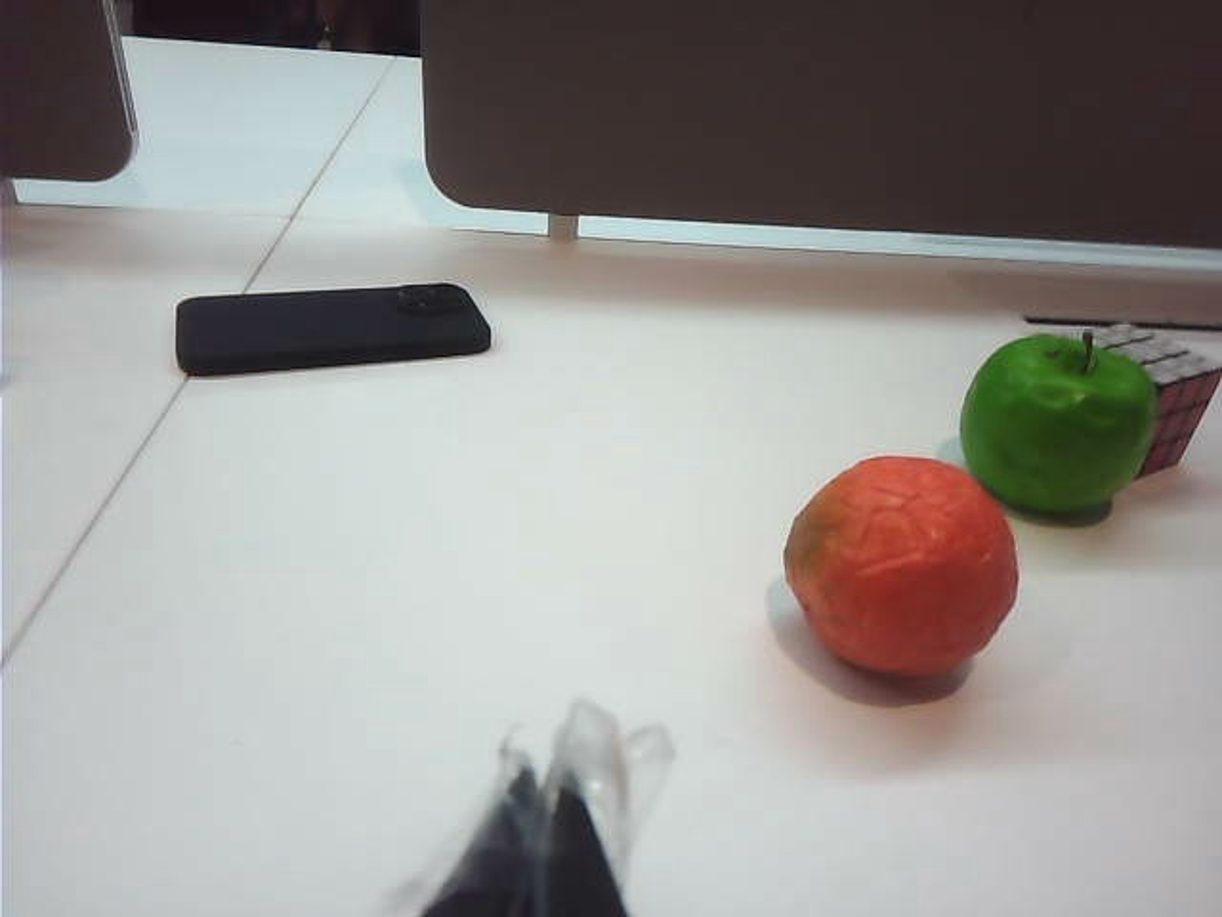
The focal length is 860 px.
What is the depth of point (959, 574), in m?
0.269
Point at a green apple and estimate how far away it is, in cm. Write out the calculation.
Location: (1058, 411)
Endpoints: (1058, 337), (1058, 512)
Size in the image = 512 - 337 = 175 px
True size ≈ 8.0 cm
Distance = focal length * true size / size in the image = 860 * 8.0 / 175 = 39.3 cm
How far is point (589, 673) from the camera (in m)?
0.297
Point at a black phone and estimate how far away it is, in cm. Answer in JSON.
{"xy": [252, 333], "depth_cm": 46.5}
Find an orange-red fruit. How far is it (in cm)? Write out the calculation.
Location: (902, 562)
Endpoints: (824, 487), (982, 645)
Size in the image = sqrt((982 - 824)^2 + (645 - 487)^2) = 223 px
True size ≈ 7.1 cm
Distance = focal length * true size / size in the image = 860 * 7.1 / 223 = 27.4 cm
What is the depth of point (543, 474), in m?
0.397
